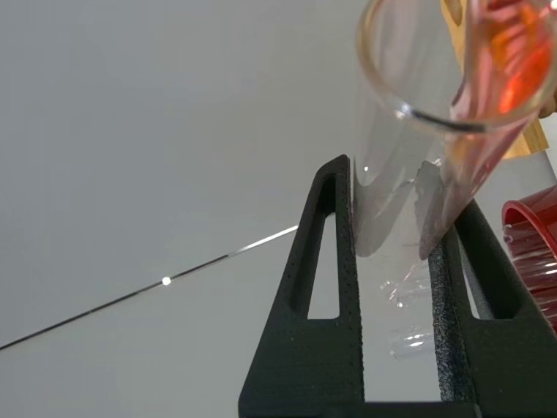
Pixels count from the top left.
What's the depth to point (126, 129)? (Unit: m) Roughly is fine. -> 0.43
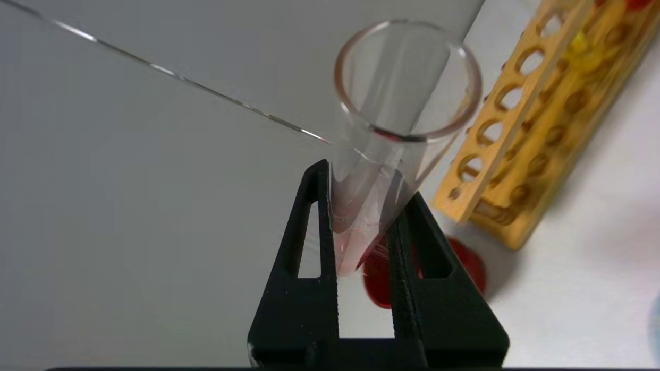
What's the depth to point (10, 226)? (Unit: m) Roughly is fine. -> 0.36
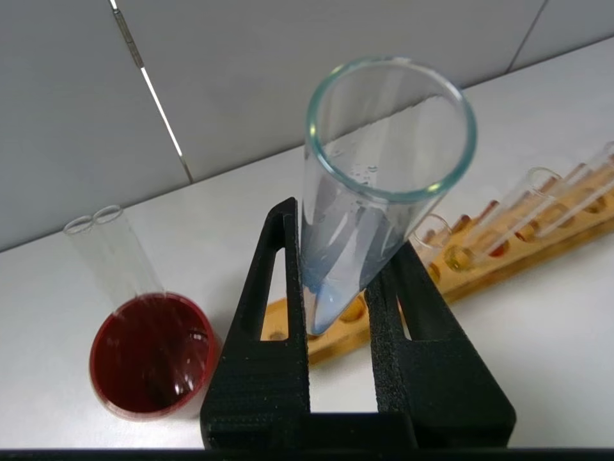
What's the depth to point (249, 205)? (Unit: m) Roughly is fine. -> 0.42
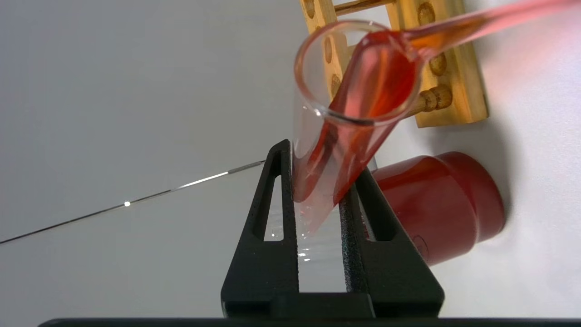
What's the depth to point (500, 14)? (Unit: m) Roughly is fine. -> 0.16
